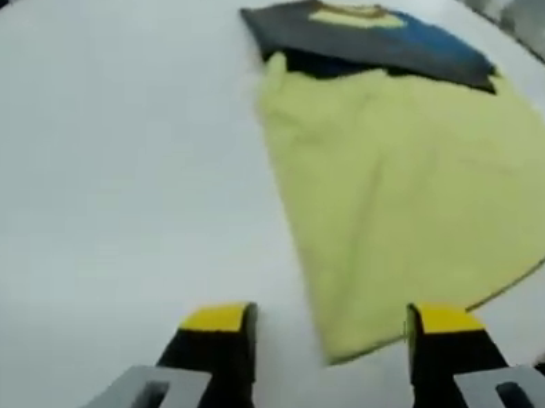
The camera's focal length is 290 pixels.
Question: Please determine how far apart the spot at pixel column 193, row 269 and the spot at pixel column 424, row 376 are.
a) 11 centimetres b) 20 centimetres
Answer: a) 11 centimetres

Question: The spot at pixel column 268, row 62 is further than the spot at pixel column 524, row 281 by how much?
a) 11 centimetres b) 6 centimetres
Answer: a) 11 centimetres

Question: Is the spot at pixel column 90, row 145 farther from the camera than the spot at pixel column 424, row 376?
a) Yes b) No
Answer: a) Yes

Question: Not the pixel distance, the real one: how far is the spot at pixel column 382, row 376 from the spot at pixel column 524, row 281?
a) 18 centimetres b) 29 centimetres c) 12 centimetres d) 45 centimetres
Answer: c) 12 centimetres

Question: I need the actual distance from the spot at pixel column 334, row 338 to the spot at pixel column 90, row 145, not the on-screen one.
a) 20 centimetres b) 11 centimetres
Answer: a) 20 centimetres

